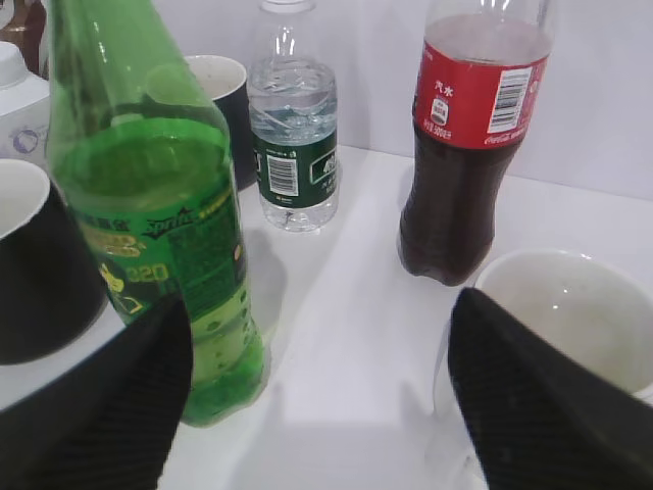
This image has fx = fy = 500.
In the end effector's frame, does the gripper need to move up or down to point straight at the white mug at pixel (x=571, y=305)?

down

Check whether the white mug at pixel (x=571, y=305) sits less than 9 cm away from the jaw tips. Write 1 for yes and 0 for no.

0

